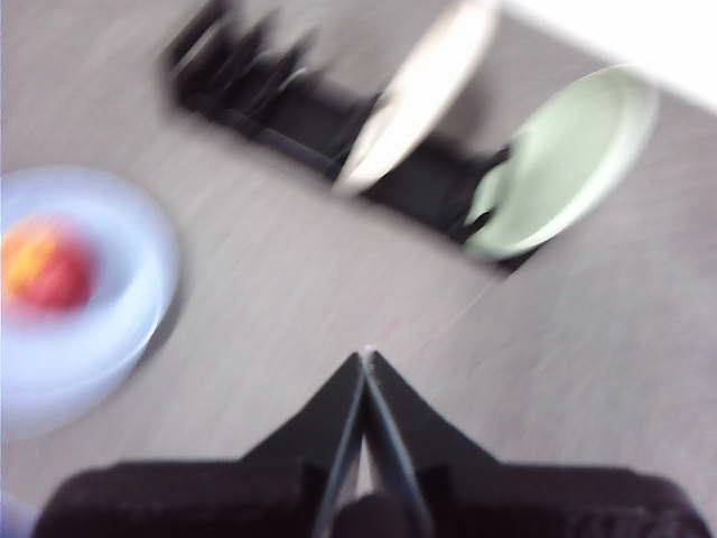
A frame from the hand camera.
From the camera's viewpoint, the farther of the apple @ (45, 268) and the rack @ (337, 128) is the rack.
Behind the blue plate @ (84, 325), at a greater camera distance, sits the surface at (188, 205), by 0.07m.
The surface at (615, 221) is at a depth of 0.62m.
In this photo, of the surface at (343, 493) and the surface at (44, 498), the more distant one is the surface at (44, 498).
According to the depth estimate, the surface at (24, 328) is 0.42m from the camera.
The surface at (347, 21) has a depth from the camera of 0.66m.
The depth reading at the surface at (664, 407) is 0.53m.
